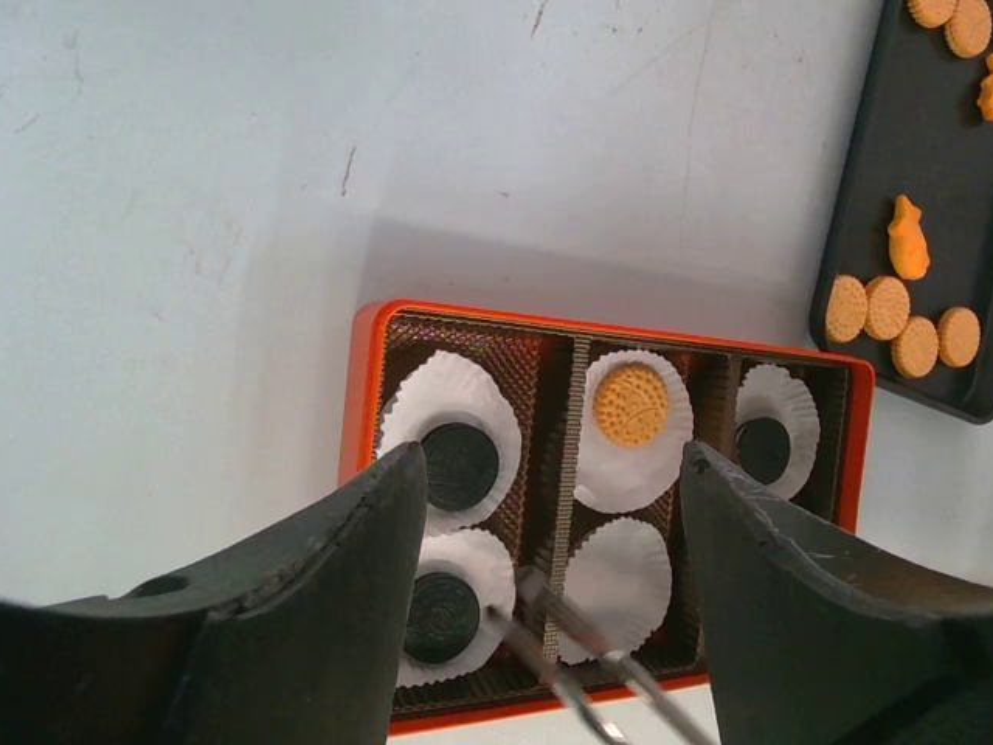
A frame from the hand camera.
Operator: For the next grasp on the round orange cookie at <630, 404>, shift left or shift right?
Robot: right
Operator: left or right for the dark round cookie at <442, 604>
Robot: left
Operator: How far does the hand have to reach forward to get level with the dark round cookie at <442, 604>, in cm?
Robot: 5.0
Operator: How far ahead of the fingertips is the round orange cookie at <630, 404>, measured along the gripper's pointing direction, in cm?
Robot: 15.8
